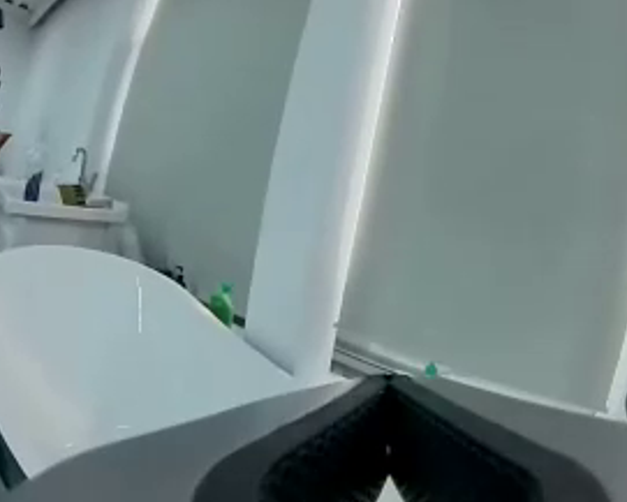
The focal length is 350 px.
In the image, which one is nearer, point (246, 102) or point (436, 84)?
point (436, 84)

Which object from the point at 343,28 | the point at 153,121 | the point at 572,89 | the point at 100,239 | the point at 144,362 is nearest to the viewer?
the point at 572,89

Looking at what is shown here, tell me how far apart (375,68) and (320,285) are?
66.5 cm

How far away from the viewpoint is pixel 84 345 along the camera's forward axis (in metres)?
1.074

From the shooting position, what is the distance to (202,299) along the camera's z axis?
145.8 centimetres

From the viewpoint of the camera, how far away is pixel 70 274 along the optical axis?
3.570 ft

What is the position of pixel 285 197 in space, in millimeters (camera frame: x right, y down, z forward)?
(-79, -147, 975)

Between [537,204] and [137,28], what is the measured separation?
2386mm

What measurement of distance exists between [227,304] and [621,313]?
3.828ft

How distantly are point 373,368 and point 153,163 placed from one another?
140.6cm

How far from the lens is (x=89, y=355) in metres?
1.079

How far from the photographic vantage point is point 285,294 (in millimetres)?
976

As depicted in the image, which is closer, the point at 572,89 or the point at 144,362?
the point at 572,89

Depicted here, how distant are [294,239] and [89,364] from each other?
0.803 metres

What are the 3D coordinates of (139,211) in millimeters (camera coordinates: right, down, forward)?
(-891, -185, 1749)

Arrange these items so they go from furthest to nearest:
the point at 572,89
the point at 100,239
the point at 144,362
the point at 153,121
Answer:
1. the point at 153,121
2. the point at 100,239
3. the point at 144,362
4. the point at 572,89

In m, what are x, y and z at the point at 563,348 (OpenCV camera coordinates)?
(0.594, 0.256, 0.711)

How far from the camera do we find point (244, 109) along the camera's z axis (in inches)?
52.00

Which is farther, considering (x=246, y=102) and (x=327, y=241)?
(x=246, y=102)

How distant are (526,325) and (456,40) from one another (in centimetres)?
81.7

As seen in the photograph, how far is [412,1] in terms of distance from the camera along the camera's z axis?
91.0 cm

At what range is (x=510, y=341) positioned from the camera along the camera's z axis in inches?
31.08

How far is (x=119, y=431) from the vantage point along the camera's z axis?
41.28 inches
